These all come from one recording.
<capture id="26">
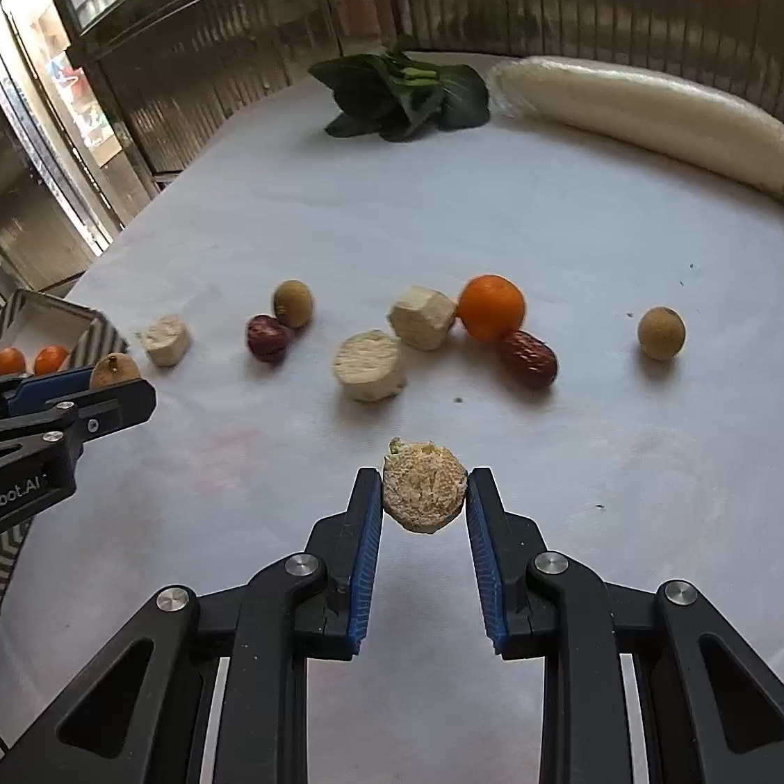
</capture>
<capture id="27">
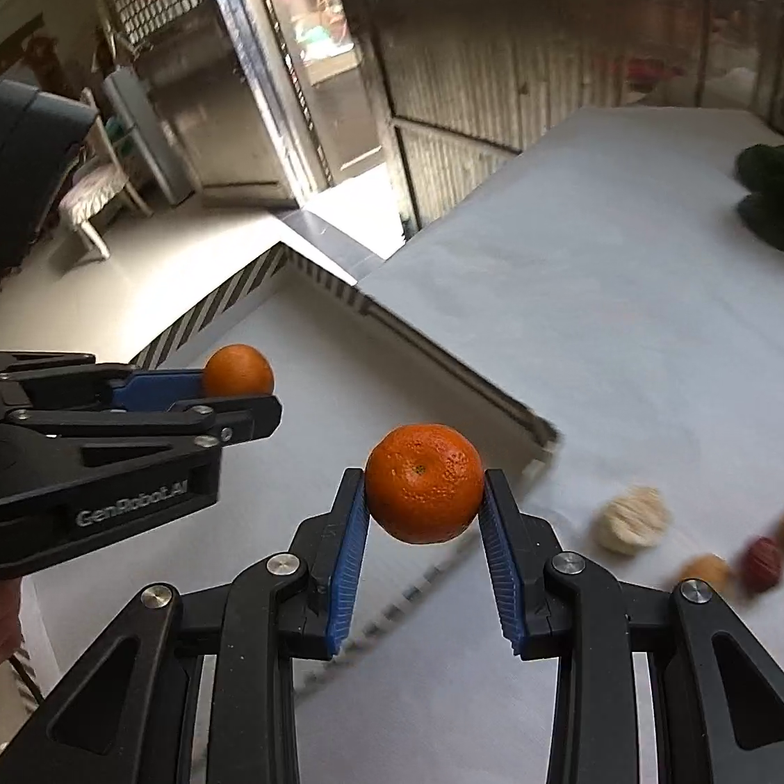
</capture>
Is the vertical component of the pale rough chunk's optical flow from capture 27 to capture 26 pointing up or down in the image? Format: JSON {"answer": "up"}
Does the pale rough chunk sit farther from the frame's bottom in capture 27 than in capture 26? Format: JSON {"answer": "no"}
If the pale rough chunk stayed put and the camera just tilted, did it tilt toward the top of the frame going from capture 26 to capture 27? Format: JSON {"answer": "yes"}
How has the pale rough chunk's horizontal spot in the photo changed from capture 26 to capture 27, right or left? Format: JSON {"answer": "right"}
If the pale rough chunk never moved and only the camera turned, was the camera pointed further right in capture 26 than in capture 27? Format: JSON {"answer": "yes"}
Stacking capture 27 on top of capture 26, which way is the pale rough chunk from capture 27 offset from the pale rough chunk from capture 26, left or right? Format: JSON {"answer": "right"}
